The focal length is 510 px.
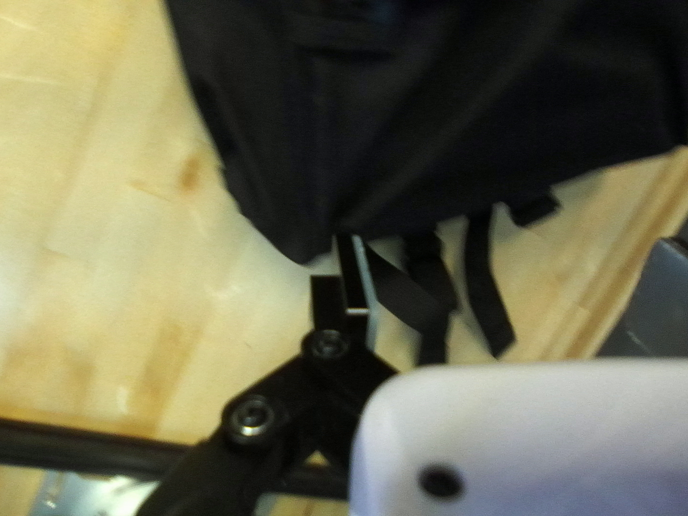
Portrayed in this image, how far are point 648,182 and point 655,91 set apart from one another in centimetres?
19.8

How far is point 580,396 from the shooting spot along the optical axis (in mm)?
79

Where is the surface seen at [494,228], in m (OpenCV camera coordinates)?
(0.124, -0.025, 0.430)

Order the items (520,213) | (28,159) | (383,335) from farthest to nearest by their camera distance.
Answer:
(383,335), (520,213), (28,159)

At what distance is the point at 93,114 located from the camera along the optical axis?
0.270m

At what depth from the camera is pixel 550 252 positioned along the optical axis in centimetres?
46.9

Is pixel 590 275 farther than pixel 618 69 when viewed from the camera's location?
Yes

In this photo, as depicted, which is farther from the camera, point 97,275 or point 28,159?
point 97,275

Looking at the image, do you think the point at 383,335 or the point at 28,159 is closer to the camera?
the point at 28,159

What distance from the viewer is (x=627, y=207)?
48.8 centimetres

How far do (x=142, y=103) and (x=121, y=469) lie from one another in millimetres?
259

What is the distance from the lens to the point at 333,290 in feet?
0.425

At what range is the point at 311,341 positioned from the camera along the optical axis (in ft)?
0.349

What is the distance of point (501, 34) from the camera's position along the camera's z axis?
0.243m

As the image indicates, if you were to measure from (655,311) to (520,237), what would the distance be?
304mm

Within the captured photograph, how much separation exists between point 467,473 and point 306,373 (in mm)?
43

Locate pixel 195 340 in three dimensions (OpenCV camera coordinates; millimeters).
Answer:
(-106, 59, 352)

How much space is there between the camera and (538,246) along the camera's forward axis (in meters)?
0.459

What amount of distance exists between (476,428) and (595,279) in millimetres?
490

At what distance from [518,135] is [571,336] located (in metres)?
0.316

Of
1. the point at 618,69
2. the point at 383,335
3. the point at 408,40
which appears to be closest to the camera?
the point at 408,40

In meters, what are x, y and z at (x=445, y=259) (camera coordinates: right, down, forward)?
(0.081, 0.001, 0.416)

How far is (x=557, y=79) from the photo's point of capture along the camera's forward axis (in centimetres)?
27.4
